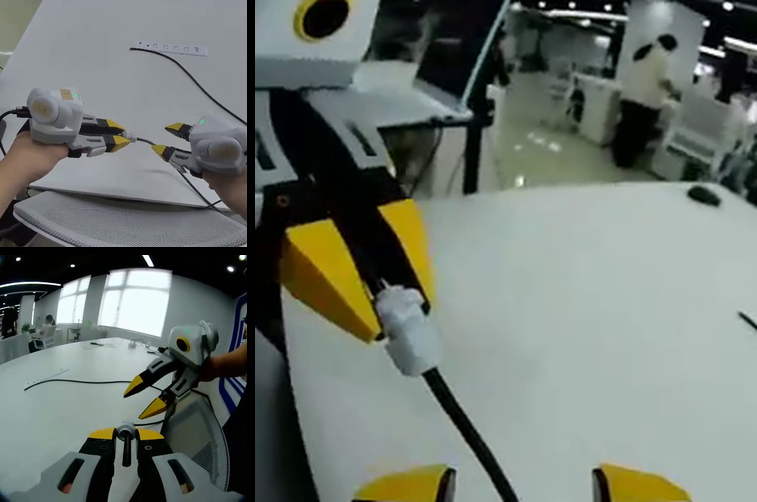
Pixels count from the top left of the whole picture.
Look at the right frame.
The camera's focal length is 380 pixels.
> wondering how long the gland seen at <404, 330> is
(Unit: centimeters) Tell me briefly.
3.2 cm end to end.
